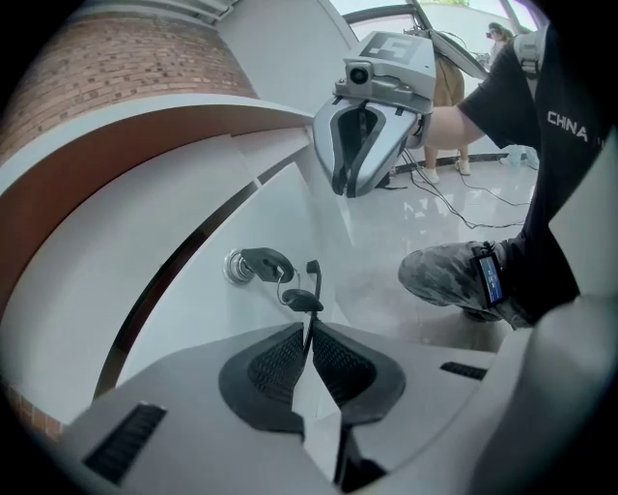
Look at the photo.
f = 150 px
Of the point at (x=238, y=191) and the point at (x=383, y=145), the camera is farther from the point at (x=238, y=191).
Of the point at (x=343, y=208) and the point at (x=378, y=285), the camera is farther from the point at (x=343, y=208).
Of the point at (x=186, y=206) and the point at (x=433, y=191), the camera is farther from the point at (x=433, y=191).
